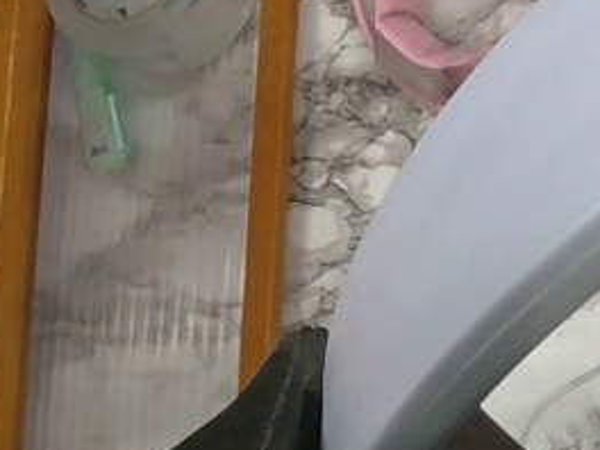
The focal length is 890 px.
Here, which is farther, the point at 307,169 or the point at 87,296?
the point at 87,296

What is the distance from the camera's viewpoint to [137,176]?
1.727ft

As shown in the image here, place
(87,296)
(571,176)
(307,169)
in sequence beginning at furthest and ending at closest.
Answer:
(87,296), (307,169), (571,176)

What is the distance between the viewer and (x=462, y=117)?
0.084 m

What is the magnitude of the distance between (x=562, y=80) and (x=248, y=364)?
1.292 ft

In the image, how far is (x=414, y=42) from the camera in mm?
411

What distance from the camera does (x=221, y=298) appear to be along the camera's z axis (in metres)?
0.492

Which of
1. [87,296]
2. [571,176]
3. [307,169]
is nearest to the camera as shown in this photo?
[571,176]

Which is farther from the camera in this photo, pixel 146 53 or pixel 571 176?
pixel 146 53

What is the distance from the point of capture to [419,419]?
0.077 meters

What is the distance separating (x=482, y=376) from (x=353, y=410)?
0.021 metres

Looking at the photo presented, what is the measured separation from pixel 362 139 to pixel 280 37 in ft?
0.221

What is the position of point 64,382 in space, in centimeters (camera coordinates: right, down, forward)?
(-13.6, 9.2, 53.7)

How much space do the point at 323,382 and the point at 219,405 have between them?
0.388 metres

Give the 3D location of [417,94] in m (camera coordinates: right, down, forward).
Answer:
(0.055, -0.061, 0.415)

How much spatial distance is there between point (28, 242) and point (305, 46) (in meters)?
0.202

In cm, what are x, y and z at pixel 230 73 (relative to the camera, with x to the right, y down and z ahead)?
(-3.7, -8.4, 50.3)

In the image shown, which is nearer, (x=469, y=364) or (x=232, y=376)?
(x=469, y=364)

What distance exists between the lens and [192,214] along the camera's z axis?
508mm

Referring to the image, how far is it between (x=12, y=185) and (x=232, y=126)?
163 mm

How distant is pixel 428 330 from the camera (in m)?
0.075

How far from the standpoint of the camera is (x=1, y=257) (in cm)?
35.7

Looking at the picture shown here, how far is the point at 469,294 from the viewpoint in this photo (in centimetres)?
7.0
